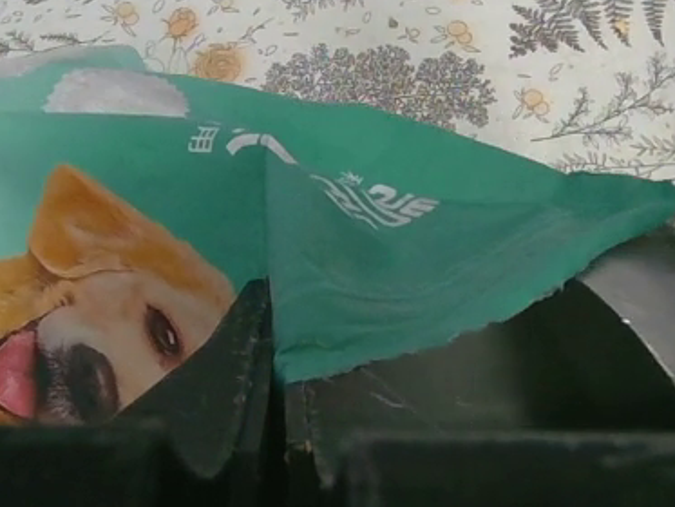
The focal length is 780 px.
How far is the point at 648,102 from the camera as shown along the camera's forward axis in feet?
1.413

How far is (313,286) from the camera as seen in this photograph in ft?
0.432

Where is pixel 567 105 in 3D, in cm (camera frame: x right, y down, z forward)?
(12.6, -8.2, 43.3)

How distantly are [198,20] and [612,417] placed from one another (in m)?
0.386

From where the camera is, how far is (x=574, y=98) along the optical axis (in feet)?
1.425

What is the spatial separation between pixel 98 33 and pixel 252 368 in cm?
41.9

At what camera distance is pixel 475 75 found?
1.448 ft

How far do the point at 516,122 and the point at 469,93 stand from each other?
3.1cm

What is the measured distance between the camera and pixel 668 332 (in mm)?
139

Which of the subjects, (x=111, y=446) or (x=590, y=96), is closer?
(x=111, y=446)

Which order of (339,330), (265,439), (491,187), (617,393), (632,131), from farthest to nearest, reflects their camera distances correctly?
(632,131) → (491,187) → (617,393) → (339,330) → (265,439)

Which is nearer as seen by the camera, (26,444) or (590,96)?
(26,444)

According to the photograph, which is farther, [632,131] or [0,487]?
[632,131]

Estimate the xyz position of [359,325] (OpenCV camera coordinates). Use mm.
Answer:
(3, 11, 122)

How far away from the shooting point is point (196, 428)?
80 millimetres

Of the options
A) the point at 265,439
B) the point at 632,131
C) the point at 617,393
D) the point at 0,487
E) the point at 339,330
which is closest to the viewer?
the point at 0,487

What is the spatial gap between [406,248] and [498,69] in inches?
12.26

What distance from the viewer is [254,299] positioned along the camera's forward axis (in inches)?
5.22

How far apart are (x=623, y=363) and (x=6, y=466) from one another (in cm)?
12.5

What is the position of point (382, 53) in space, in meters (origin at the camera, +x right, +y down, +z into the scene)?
(0.026, -0.116, 0.449)

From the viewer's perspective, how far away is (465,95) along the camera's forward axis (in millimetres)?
439

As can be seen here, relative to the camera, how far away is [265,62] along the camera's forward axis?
453 mm

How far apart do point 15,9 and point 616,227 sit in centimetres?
44.0
